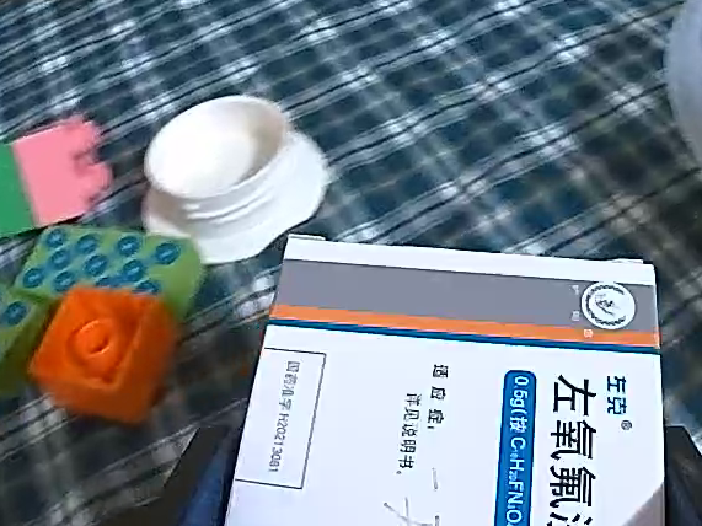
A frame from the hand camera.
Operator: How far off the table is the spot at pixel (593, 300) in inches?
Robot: Its height is 3.1 inches.
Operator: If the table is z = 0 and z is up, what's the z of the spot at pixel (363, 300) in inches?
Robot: Its height is 3.2 inches.
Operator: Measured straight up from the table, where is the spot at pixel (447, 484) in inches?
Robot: It's 3.1 inches up.
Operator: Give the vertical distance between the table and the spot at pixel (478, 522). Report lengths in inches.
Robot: It's 3.0 inches up.
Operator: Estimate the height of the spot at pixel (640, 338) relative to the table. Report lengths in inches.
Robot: Its height is 3.1 inches.
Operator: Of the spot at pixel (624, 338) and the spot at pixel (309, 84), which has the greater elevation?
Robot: The spot at pixel (624, 338) is higher.
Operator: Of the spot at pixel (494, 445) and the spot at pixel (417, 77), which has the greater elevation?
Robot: It's the spot at pixel (494, 445).
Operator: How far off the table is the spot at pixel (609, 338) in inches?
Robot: Its height is 3.1 inches.
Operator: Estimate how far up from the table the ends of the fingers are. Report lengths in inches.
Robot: The tips are 2.2 inches up.
